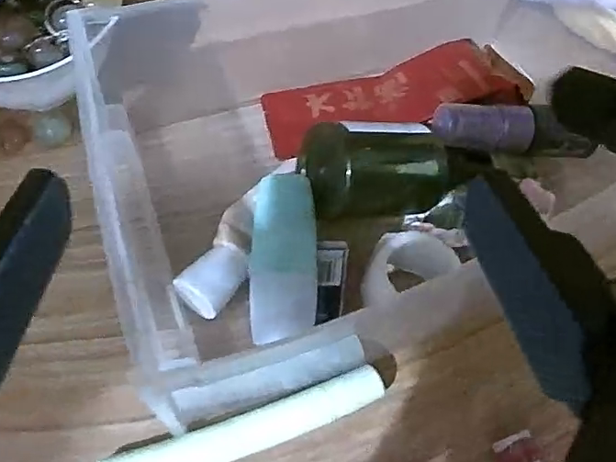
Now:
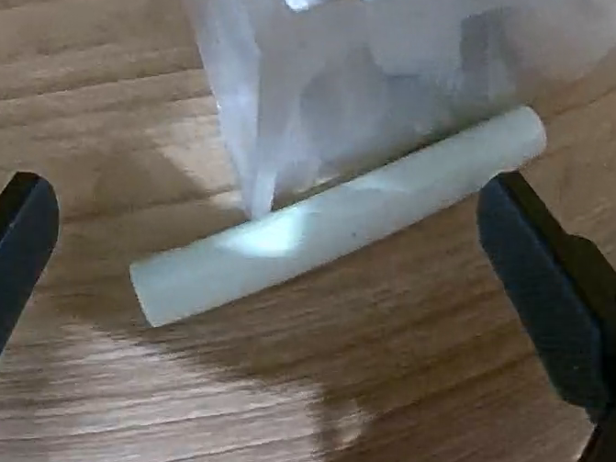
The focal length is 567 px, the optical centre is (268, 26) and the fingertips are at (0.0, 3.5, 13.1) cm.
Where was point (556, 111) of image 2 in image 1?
[404, 362]
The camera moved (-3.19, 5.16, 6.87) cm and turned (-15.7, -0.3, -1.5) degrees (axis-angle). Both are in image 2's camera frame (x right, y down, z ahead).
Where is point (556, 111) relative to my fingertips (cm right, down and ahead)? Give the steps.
Same point in image 1: (404, 362)
Lens distortion: large, but it mostly cancels out here
Corrected for the turn = (404, 362) rotated by (15.7, 0.3, 1.5) degrees = (386, 181)
Parallax in x = 386 − 556 = -170 px
Pixels from centre = 386 − 268 = 118 px
Depth = (focal length × move right − pixels from centre × move ahead) / parallax = (567 × (-3.19) − 118 × 6.87) / (-170) = (-1808.73 − 810.66) / (-170) = -2619.39 / (-170) = 15.4 cm
Right of the camera ≈ 8.7 cm
Down from the camera ≈ 2.6 cm
From the fingertips = (right, down, depth) − fingertips = (8.7, 2.6, 15.4) − (0.0, 3.5, 13.1) = (8.7, -0.9, 2.3) cm
Would the fingertips close on that exact spot? no
